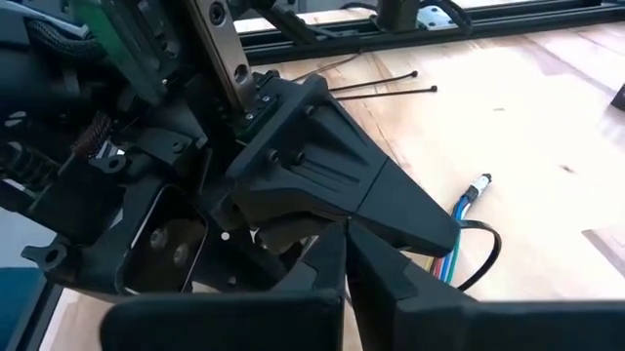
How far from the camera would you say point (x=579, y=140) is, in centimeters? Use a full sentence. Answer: Point (x=579, y=140) appears at a camera distance of 29.7 cm.
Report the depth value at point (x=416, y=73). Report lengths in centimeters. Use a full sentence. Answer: Point (x=416, y=73) has a depth from the camera of 39.1 cm.
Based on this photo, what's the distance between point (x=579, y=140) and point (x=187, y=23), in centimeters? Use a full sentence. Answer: Point (x=187, y=23) lies at a distance from point (x=579, y=140) of about 35.3 cm.
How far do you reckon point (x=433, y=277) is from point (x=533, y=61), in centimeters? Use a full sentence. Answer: Point (x=433, y=277) and point (x=533, y=61) sit about 46.3 cm from each other.
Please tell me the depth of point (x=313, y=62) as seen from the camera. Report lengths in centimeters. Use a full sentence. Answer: Point (x=313, y=62) appears at a camera distance of 42.7 cm.
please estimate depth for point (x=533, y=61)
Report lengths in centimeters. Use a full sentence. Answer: Point (x=533, y=61) sits 40.7 cm from the camera.
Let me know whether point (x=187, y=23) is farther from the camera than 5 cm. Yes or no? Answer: Yes.
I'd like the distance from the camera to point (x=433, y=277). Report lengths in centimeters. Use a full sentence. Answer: In this image, the depth of point (x=433, y=277) is roughly 6.6 cm.
